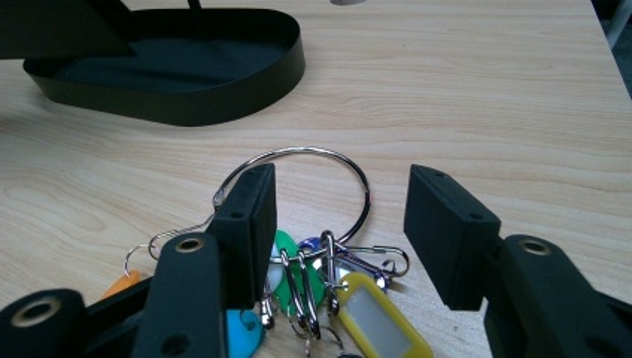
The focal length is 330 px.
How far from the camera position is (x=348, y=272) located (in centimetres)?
13.8

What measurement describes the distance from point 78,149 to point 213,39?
190mm

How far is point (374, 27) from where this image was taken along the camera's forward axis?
337 millimetres

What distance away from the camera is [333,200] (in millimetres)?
179

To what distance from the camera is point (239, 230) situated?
7.3 centimetres

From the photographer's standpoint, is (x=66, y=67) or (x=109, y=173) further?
(x=66, y=67)

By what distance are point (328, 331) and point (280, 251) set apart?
1.53 inches

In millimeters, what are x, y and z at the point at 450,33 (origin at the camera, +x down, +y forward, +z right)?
(-137, 305, 128)

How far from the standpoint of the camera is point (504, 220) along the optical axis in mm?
156

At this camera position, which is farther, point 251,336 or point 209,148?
point 209,148

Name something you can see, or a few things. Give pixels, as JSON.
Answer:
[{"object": "ring", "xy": [298, 185]}]

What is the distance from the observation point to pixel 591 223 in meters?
0.149

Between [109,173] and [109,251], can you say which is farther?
[109,173]

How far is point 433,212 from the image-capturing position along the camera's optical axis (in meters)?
0.087

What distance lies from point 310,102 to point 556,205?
170mm

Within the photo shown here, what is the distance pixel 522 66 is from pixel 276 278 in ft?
0.805

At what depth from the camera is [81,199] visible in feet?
0.679

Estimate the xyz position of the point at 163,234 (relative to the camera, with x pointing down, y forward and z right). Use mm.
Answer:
(31, 176, -83)
